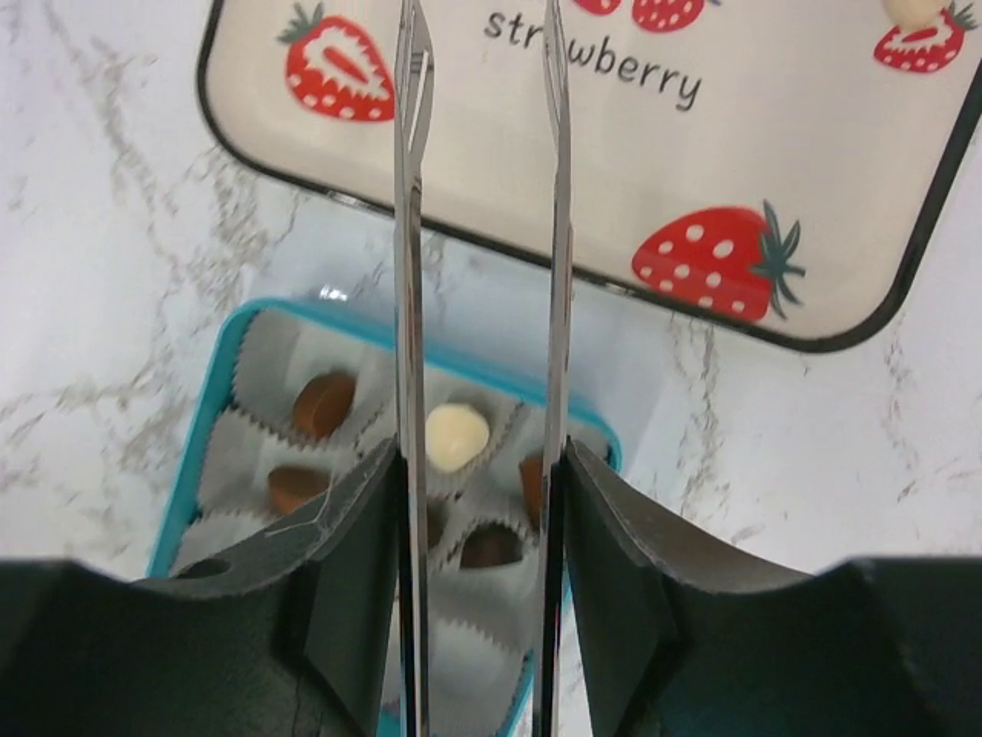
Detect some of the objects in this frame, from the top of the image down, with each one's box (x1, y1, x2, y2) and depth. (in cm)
- white strawberry tray: [199, 0, 982, 350], 29.3 cm
- blue plastic box: [147, 299, 621, 737], 28.3 cm
- brown chocolate candy: [293, 372, 356, 441], 28.8 cm
- white chocolate candy: [425, 402, 491, 473], 29.5 cm
- brown chocolate candy: [519, 453, 543, 531], 30.1 cm
- brown chocolate candy: [267, 465, 331, 516], 29.9 cm
- brown chocolate candy: [427, 505, 447, 551], 29.6 cm
- brown chocolate candy: [460, 524, 522, 570], 30.1 cm

